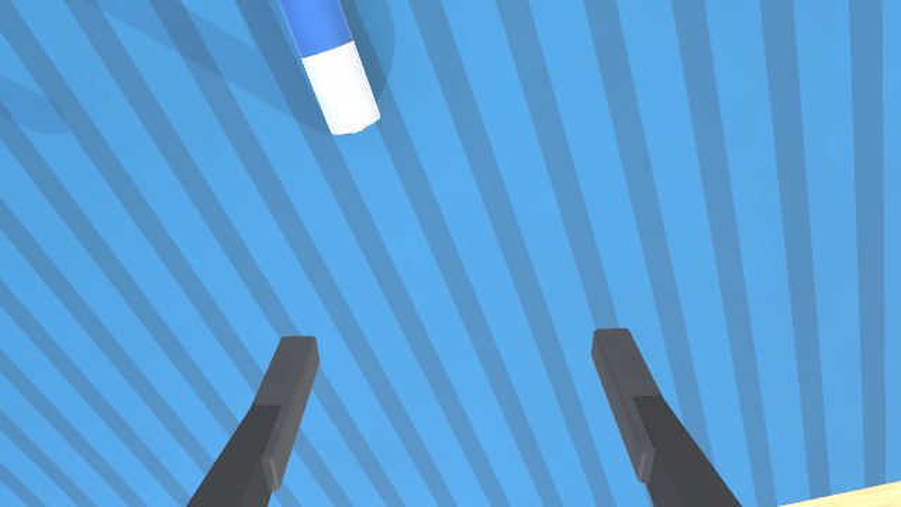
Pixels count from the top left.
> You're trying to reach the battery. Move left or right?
Left
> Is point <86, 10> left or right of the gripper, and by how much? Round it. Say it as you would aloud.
Four inches left
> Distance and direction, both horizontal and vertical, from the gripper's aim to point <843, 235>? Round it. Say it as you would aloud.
Five inches right, zero inches up
